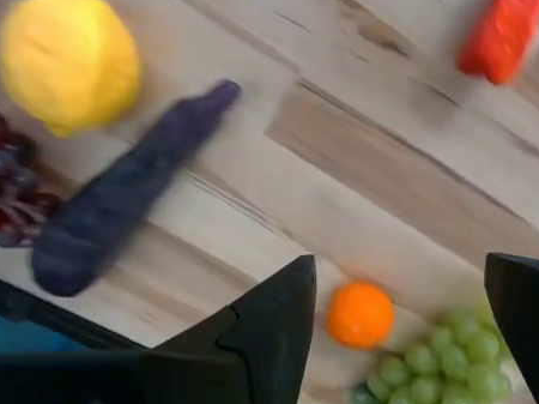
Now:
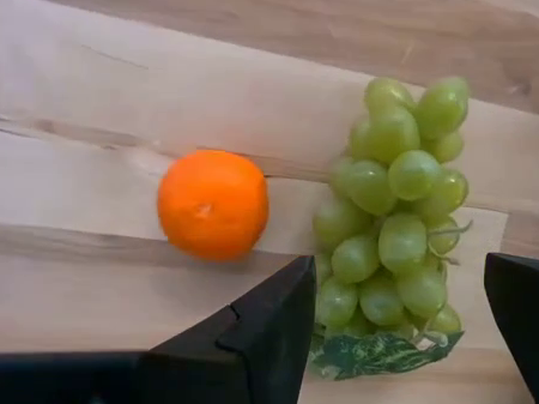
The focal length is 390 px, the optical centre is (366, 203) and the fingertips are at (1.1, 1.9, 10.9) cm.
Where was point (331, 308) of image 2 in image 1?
out of view
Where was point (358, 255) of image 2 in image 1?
[429, 388]
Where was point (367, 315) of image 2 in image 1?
out of view
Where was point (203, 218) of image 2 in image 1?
[355, 333]
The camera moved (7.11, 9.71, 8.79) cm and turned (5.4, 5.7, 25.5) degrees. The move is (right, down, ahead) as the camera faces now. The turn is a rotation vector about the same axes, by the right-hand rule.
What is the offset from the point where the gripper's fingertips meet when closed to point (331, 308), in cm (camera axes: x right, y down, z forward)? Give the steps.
Same point in image 1: out of view, so can't triangulate
Depth ≈ 15.3 cm
Right of the camera = (x − centre x) × depth ÷ focal length = (331 − 366) × 15.3 ÷ 390 = -1.4 cm
Down from the camera = (y − centre y) × depth ÷ focal length = (308 − 203) × 15.3 ÷ 390 = 4.1 cm
From the fingertips = (right, down, depth) − fingertips = (-1.4, 4.1, 15.3) − (1.1, 1.9, 10.9) = (-2.5, 2.2, 4.4) cm
Between the fingers? no
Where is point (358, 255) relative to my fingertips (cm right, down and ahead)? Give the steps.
Same point in image 1: (429, 388)
Lens distortion: small
With the camera's turn undone = (429, 388) rotated by (-5.4, -5.7, -25.5) degrees = (476, 391)
Disparity in y = 391 − 255 = 136 px
Pixels from centre = 391 − 203 = 188 px
Depth = (focal length × move down − pixels from centre × move ahead) ÷ disparity = (390 × 9.71 − 188 × 8.79) ÷ 136 = (3786.9 − 1652.52) ÷ 136 = 2134.38 ÷ 136 = 15.7 cm
Right of the camera = (x − centre x) × depth ÷ focal length = (358 − 366) × 15.7 ÷ 390 = -0.3 cm
Down from the camera = (y − centre y) × depth ÷ focal length = (255 − 203) × 15.7 ÷ 390 = 2.1 cm
From the fingertips = (right, down, depth) − fingertips = (-0.3, 2.1, 15.7) − (1.1, 1.9, 10.9) = (-1.4, 0.2, 4.8) cm
Between the fingers? no
